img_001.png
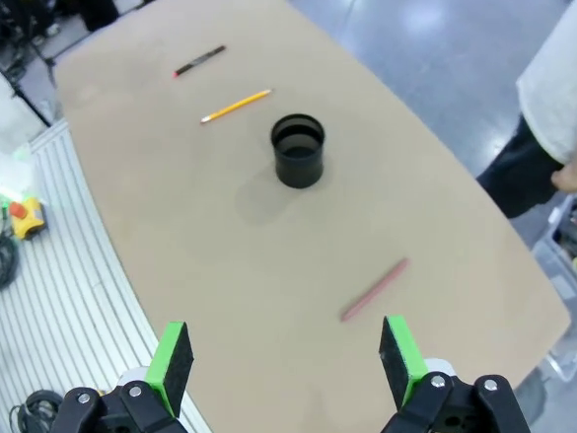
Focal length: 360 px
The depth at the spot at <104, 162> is 0.65 m.
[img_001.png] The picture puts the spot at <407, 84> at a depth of 1.83 m.
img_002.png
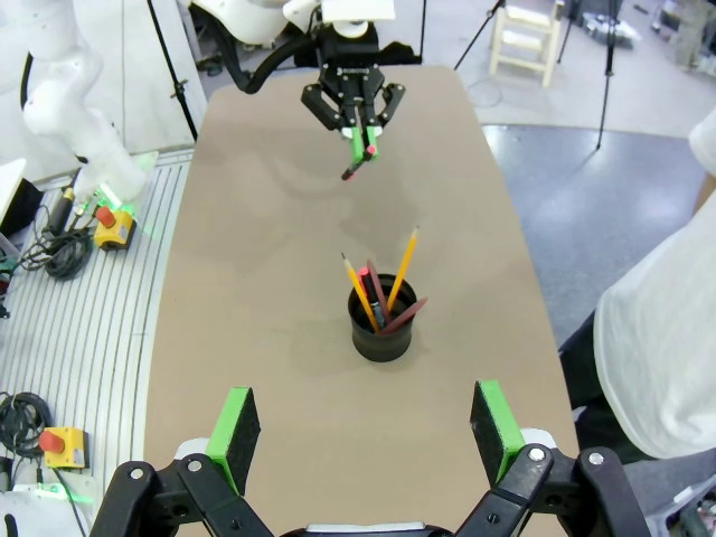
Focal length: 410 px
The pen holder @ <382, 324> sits 0.51 m from the camera.
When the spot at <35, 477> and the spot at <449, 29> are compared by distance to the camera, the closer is the spot at <35, 477>.
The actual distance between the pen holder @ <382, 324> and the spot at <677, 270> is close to 0.42 m.
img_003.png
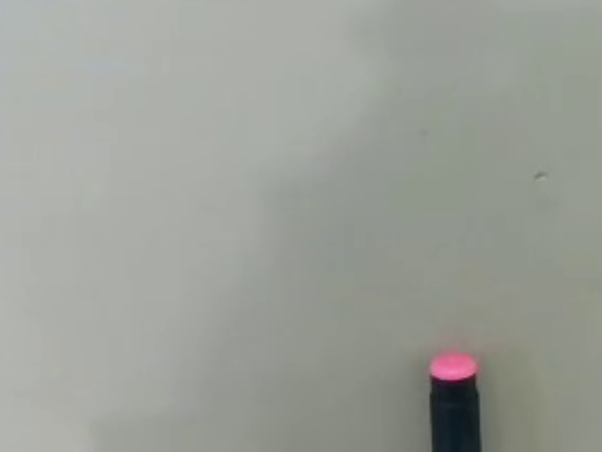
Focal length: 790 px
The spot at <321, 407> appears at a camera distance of 0.16 m.
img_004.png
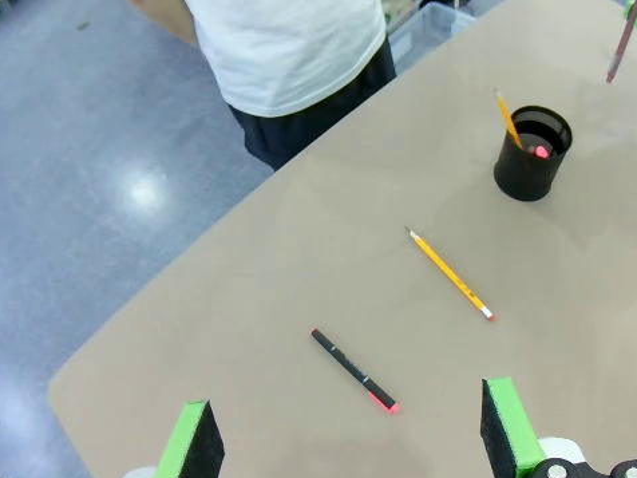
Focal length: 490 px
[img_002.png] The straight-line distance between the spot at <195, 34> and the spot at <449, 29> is 2.01 m.
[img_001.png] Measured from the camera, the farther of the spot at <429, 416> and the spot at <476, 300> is the spot at <476, 300>.
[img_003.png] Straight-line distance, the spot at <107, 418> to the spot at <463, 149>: 0.10 m.
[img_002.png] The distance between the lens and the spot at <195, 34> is 2.58 m.
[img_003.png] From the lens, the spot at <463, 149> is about 0.14 m away.
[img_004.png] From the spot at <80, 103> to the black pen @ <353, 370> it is 2.23 m.
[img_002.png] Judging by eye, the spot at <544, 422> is 0.49 m from the camera.
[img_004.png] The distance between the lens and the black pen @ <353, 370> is 0.53 m.
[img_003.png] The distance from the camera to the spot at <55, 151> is 0.16 m.
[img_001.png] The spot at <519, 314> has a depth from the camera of 0.50 m.
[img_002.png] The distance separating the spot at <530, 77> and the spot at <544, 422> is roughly 2.69 m.
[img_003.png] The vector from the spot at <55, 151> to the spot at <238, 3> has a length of 0.05 m.
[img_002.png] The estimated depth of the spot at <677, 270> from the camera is 0.44 m.
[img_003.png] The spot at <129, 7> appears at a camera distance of 0.15 m.
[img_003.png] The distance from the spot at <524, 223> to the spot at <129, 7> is 0.09 m.
